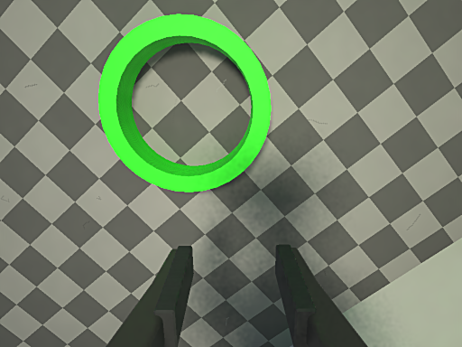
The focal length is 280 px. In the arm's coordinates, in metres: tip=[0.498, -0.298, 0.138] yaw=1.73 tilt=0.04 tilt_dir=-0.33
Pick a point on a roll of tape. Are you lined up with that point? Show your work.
Roll of tape: at (122, 93)
Where the gripper would land: (235, 185)
Error right in the picture ≈ -0.064 m
Error up in the picture ≈ 0.061 m
Picture right, in the arm's axes = (cos(yaw), sin(yaw)) = (cos(1.73), sin(1.73)) = (-0.159, 0.987)
Picture up, in the arm's axes = (-sin(yaw), cos(yaw)) = (-0.987, -0.159)
Move = error right × picture right + error up × picture up = -0.064 × (-0.159, 0.987) + 0.061 × (-0.987, -0.159) = (-0.050, -0.073) m
New position = tip + move = (0.498, -0.298) + (-0.050, -0.073) = (0.448, -0.371) m
Length of the move = √((-0.050)² + (-0.073)²) = 0.088 m
Lined up (within 0.02 m)? 0.088 ≥ 0.02, so no
